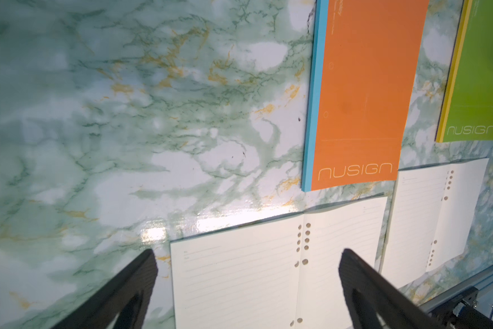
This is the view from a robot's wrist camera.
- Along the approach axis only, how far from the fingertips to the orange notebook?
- 16.6 cm
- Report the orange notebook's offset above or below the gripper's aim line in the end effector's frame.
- up by 4.2 cm
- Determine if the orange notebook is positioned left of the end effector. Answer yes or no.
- no
